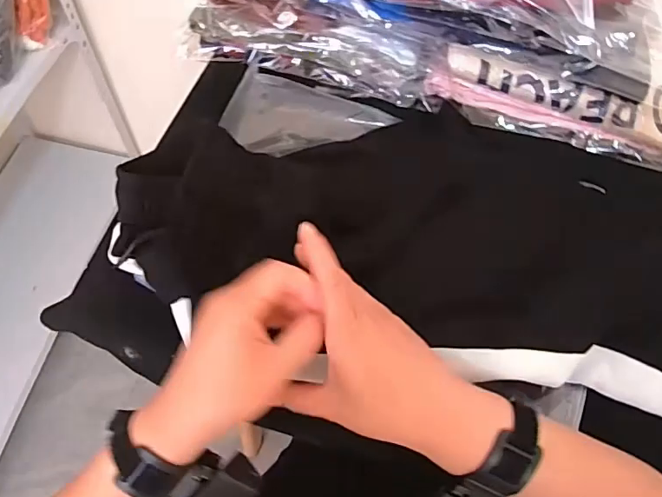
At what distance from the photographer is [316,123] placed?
1.825 feet

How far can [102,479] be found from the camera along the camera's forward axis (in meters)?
0.294

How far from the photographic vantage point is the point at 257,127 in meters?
0.544

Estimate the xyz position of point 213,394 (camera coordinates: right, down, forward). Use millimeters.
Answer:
(-68, 88, 307)

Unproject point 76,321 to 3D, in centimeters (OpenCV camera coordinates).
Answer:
(-24.4, 7.5, 47.6)

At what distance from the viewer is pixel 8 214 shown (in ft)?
3.860

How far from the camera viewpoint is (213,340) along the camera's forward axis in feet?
1.027

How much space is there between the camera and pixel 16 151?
128.9 centimetres

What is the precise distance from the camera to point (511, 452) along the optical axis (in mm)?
302

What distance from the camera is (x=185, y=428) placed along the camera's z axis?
0.985ft

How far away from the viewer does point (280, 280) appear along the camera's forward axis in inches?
13.02

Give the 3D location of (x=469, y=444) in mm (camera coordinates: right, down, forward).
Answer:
(91, 123, 315)
